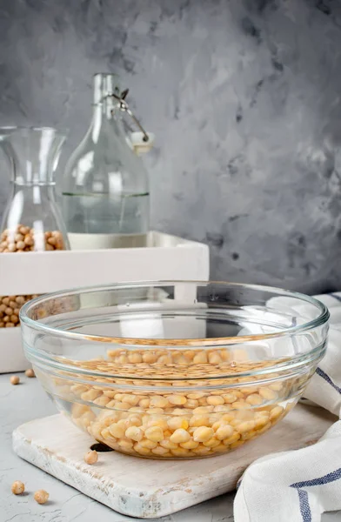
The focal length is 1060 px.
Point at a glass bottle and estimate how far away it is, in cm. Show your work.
Position in the image: (105, 180)
Edges: (105, 74), (105, 246)
Apparent size = 246 - 74 = 172 px
Actual size ≈ 17.7 cm
Distance = focal length × actual size / apparent size = 1060 × 17.7 / 172 = 109.1 cm
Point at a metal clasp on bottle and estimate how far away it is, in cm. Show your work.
Position in the image: (129, 111)
Edges: (114, 92), (147, 141)
Apparent size = √((147 - 114)² + (141 - 92)²) = 59 px
Actual size ≈ 6.1 cm
Distance = focal length × actual size / apparent size = 1060 × 6.1 / 59 = 109.6 cm
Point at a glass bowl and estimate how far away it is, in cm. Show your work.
Position in the image: (174, 362)
Edges: (30, 359), (317, 362)
Apparent size = √((317 - 30)² + (362 - 359)²) = 287 px
Actual size ≈ 19.8 cm
Distance = focal length × actual size / apparent size = 1060 × 19.8 / 287 = 73.1 cm
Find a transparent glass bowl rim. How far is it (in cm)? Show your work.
Position in the image: (171, 343)
Edges: (20, 317), (328, 317)
Apparent size = 328 - 20 = 308 px
Actual size ≈ 20.8 cm
Distance = focal length × actual size / apparent size = 1060 × 20.8 / 308 = 71.6 cm
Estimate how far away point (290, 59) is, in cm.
133.3
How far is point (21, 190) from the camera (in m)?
1.026
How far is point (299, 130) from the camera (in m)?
1.357
